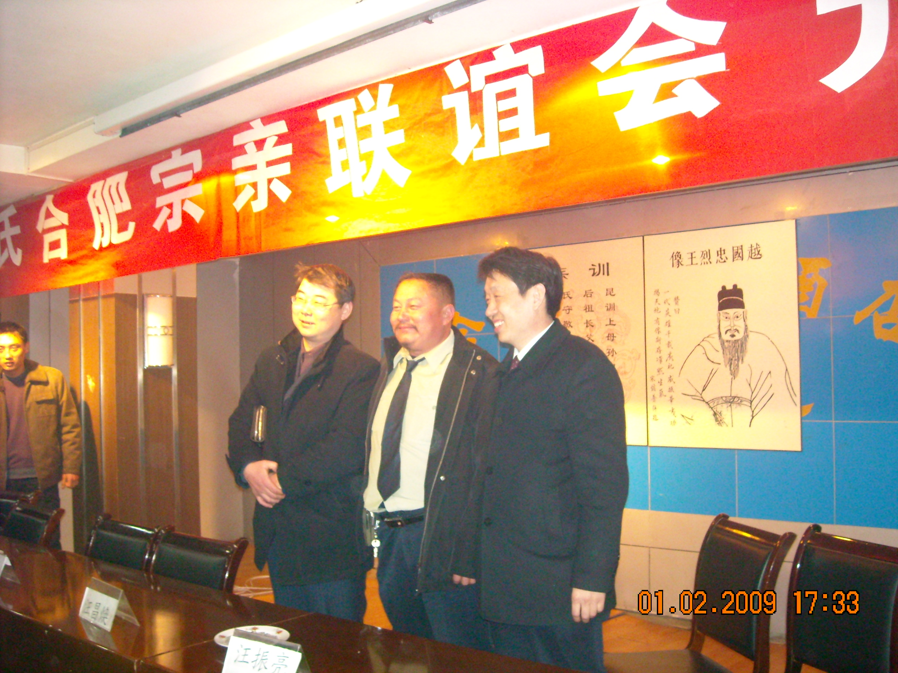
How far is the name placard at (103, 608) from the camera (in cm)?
239.4
